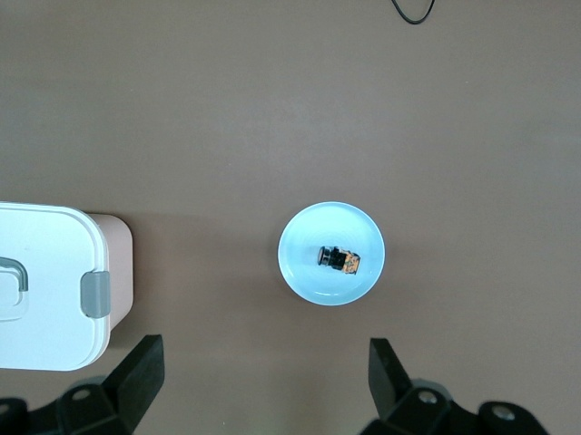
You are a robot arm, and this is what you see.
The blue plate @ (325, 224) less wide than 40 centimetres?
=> Yep
